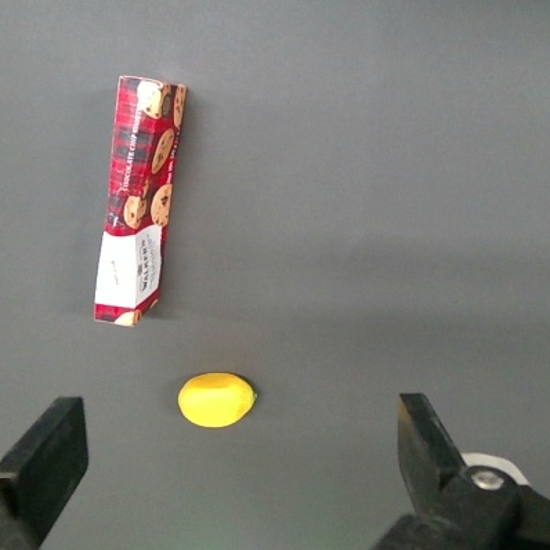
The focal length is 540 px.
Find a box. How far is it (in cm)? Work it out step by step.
Location: (149, 111)
Endpoints: (121, 324), (153, 80)
Size in the image = √((153 − 121)² + (324 − 80)²) = 246 px
Physical size ≈ 22.6 cm
Distance = focal length × physical size ÷ size in the image = 540 × 22.6 ÷ 246 = 49.6 cm
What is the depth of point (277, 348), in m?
0.599
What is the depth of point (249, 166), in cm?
55.7
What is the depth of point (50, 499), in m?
0.119
